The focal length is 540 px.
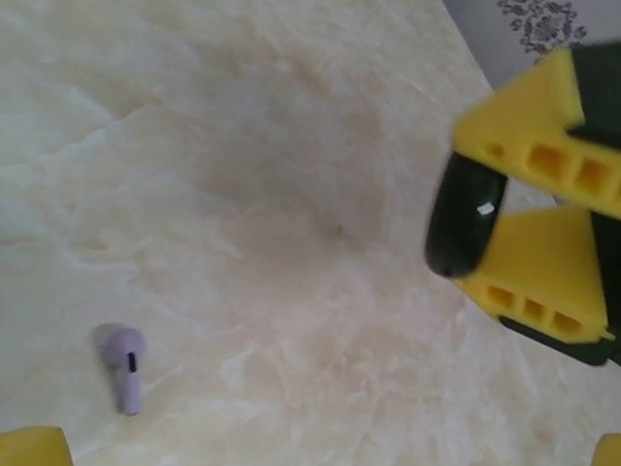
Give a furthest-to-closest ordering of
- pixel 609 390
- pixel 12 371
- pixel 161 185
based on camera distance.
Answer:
1. pixel 609 390
2. pixel 161 185
3. pixel 12 371

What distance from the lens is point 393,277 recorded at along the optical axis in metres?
0.351

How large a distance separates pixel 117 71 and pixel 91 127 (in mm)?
43

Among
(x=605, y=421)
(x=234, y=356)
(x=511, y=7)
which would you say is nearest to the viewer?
(x=234, y=356)

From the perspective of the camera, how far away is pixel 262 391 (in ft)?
0.813

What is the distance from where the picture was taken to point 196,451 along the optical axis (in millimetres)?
214

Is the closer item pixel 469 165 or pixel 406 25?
pixel 469 165

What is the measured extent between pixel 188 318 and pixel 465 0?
65.9 cm

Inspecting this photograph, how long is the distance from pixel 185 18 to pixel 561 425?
0.395 meters

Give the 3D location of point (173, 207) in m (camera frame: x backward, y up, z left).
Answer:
(-0.267, 0.012, 0.067)

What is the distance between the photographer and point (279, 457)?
23.6 cm

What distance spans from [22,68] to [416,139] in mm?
308

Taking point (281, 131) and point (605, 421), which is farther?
point (605, 421)

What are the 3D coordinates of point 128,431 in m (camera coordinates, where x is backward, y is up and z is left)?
(-0.202, -0.076, 0.070)

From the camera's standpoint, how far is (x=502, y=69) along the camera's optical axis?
2.320 feet

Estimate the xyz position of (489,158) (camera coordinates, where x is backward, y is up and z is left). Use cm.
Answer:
(-15.2, 2.1, -5.1)

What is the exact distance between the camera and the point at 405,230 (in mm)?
387

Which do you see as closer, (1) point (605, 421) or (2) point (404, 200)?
(2) point (404, 200)

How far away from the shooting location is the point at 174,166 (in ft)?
0.918

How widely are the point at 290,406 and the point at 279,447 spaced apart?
0.067ft

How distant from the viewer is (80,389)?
0.199m

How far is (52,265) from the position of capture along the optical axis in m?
0.215

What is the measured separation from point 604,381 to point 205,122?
1.384 feet
